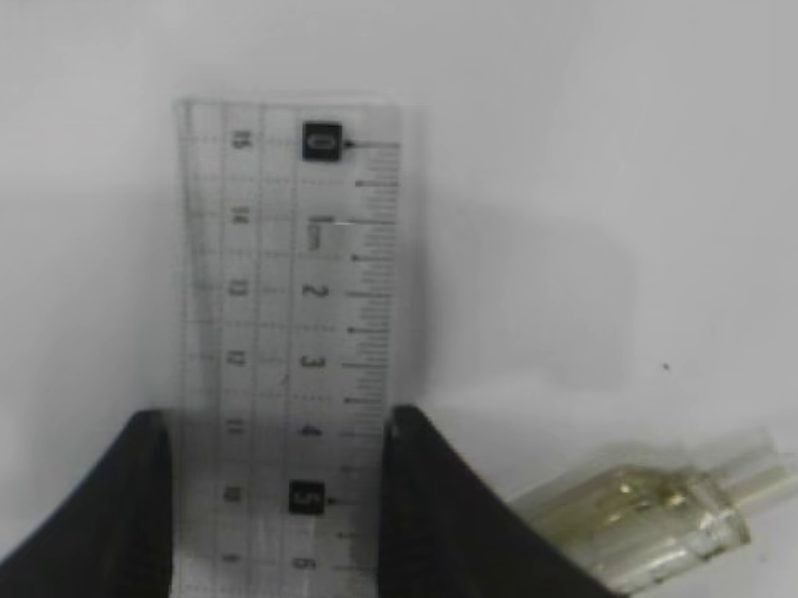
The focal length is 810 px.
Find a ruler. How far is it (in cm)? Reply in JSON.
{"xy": [288, 182], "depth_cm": 10.8}
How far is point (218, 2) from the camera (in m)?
0.103
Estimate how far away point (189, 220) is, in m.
0.111
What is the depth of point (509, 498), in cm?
12.2
